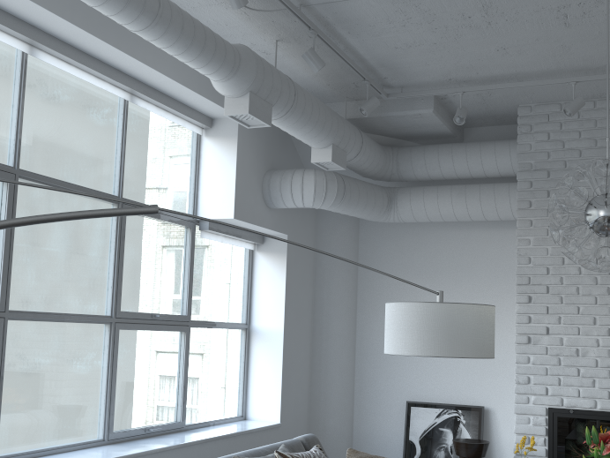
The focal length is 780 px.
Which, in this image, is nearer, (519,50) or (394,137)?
(519,50)

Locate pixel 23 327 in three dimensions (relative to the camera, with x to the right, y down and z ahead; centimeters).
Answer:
(-762, 268, 2120)

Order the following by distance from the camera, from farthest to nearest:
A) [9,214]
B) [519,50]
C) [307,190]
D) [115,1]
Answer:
[307,190]
[519,50]
[9,214]
[115,1]

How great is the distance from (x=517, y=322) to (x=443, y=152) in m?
1.56

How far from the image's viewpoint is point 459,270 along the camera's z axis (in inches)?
271

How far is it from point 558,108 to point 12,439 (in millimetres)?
18054

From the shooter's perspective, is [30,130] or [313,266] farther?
[30,130]

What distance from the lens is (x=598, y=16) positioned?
4551mm

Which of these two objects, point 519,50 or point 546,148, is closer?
point 519,50

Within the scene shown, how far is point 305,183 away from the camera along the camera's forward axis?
6.09 m

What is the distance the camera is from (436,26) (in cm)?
480

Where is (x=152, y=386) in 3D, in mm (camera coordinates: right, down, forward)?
(-7302, 7588, 37454)

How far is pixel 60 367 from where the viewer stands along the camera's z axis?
875 inches

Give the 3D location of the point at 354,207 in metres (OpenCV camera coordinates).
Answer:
(0.41, -0.17, 6.39)

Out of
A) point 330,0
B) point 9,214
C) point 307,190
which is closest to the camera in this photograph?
point 9,214

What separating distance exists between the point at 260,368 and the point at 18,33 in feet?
11.3

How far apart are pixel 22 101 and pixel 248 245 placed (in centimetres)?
266

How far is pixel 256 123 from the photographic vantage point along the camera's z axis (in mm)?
4811

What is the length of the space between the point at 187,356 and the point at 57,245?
57.4 ft

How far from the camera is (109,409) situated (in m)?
4.94

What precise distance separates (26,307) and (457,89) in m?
17.2

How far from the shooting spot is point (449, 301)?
6888mm

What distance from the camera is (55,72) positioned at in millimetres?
22548
